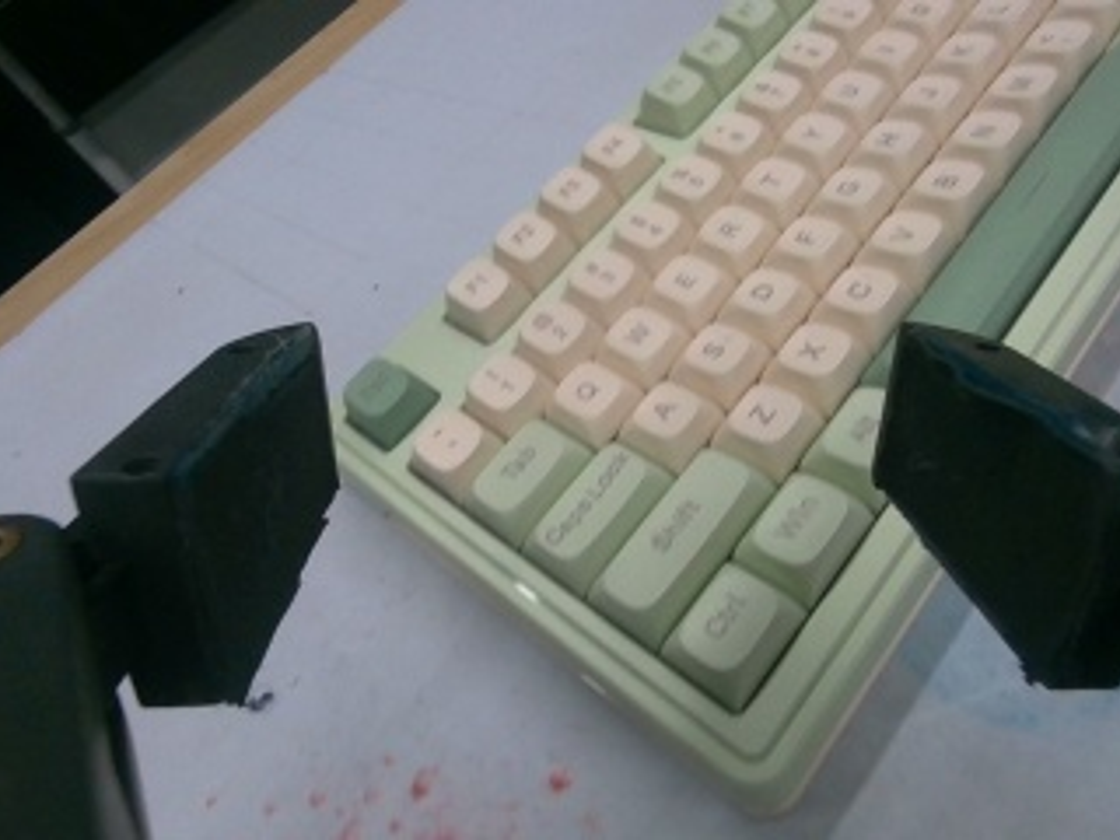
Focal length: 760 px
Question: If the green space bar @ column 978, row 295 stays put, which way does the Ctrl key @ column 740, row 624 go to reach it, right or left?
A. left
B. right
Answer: B

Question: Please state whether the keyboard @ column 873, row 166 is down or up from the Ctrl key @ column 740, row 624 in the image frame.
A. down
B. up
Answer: B

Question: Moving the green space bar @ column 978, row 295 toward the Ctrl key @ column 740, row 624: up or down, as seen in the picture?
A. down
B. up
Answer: A

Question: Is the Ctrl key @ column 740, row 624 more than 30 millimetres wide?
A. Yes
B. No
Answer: B

